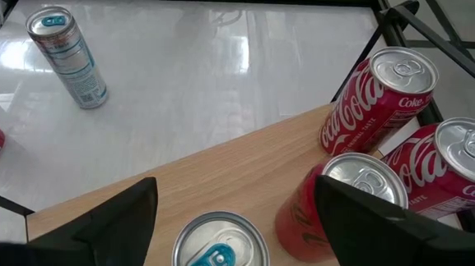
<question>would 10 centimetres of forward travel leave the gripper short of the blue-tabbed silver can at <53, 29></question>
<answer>yes</answer>
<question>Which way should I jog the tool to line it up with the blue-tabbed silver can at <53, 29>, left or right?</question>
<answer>left</answer>
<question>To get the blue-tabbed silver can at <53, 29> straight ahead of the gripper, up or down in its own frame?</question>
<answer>up</answer>
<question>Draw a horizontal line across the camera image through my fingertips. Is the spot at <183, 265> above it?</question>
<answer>no</answer>
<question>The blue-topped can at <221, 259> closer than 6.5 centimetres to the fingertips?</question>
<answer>yes</answer>
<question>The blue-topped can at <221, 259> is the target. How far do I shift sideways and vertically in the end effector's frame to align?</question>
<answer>left: 0.4 centimetres; down: 4.9 centimetres</answer>
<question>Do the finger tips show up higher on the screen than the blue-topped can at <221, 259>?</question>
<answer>yes</answer>
